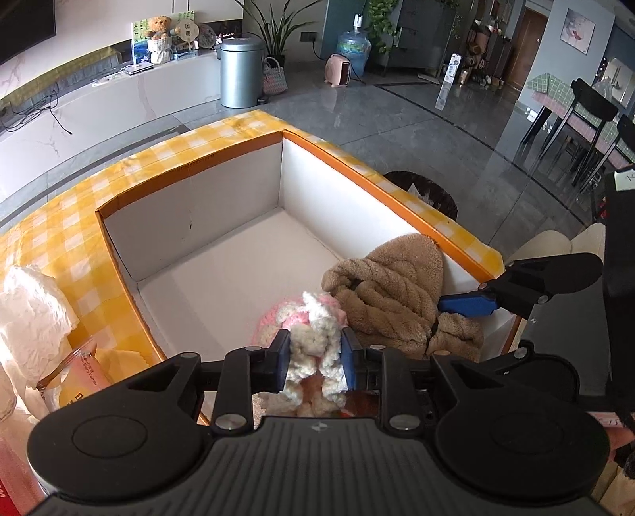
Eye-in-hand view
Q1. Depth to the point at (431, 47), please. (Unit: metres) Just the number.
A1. 2.36

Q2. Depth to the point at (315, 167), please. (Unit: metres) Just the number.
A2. 0.30

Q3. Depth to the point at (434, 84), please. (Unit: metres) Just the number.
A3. 2.52

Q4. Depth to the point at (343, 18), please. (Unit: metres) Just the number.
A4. 1.83

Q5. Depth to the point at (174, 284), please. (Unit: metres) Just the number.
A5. 0.29

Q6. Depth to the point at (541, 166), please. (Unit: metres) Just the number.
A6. 1.79

